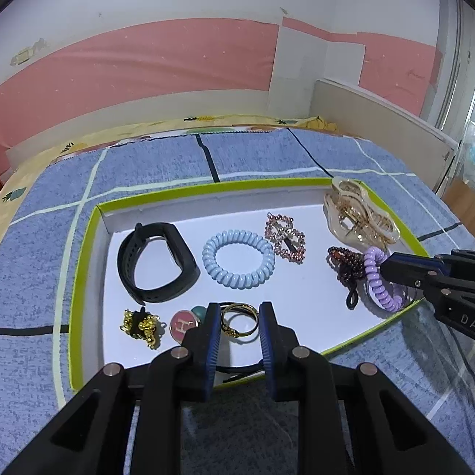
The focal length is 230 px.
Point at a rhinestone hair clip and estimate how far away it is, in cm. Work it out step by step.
Position in the image: (286, 238)
Edge pixels: (264, 235), (305, 242)
Span in pixels = √((305 - 264)² + (242 - 235)²) = 42 px
Physical span ≈ 3.6 cm
Depth = focal length · physical span / span in pixels = 230 · 3.6 / 42 = 19.7 cm
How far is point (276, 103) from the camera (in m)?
1.137
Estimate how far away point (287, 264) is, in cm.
17.5
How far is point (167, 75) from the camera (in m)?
0.869
